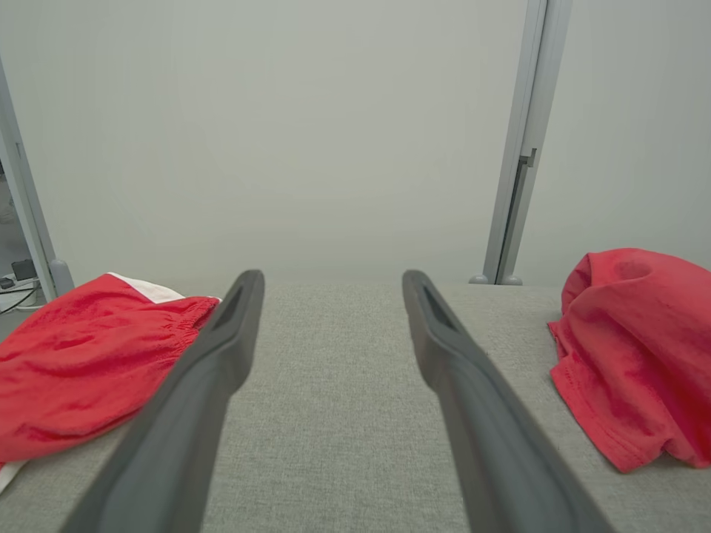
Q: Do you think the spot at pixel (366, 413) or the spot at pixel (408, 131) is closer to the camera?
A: the spot at pixel (366, 413)
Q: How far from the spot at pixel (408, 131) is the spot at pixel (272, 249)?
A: approx. 36.4 cm
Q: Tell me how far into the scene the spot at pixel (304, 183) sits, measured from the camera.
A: approx. 70.7 cm
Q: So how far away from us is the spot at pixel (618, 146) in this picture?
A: approx. 65.2 cm
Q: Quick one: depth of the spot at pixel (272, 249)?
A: approx. 77.1 cm
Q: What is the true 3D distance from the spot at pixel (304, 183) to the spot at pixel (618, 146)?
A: approx. 58.0 cm
